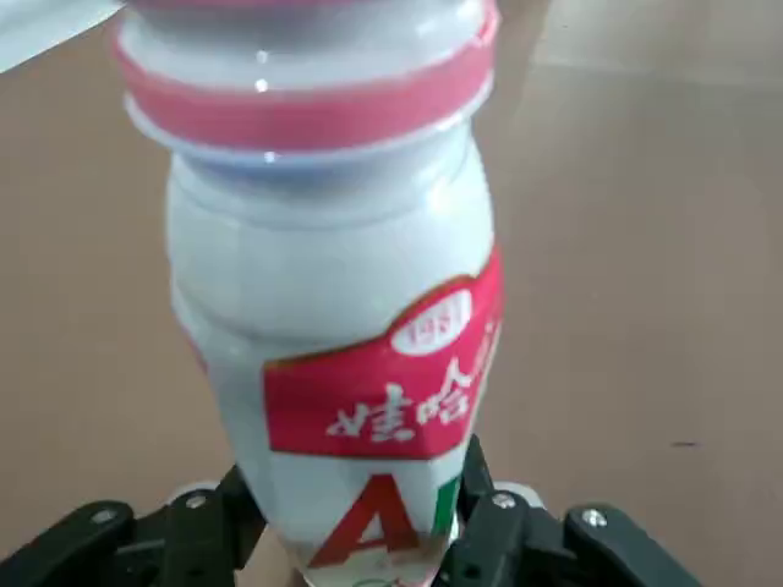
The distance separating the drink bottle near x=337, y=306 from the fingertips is 11 cm.
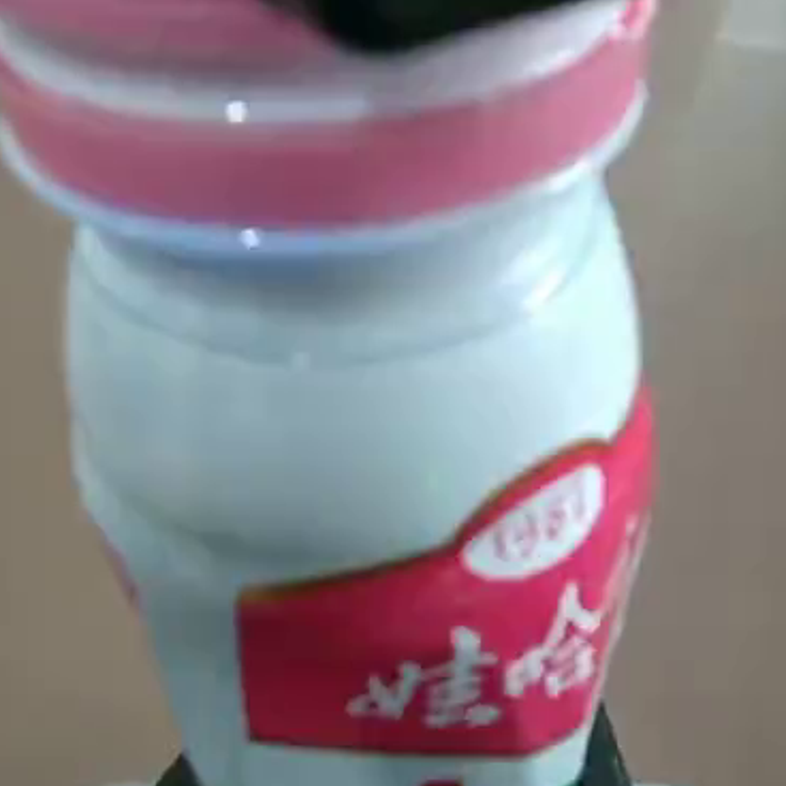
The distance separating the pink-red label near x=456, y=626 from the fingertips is 10 cm.
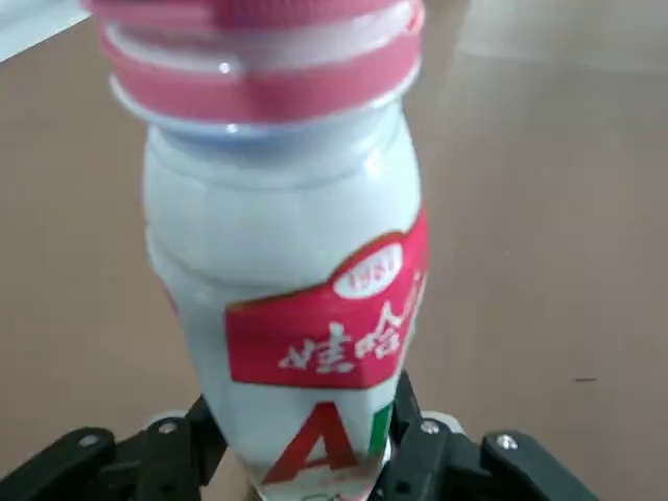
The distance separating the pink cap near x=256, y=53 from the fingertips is 13 cm.
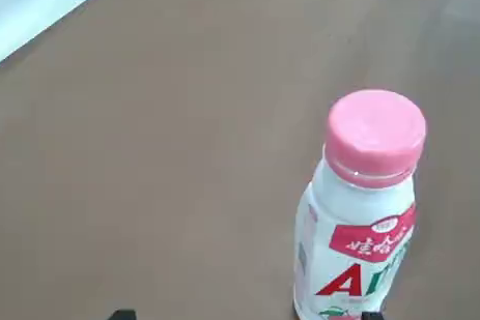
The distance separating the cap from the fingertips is 9 cm.
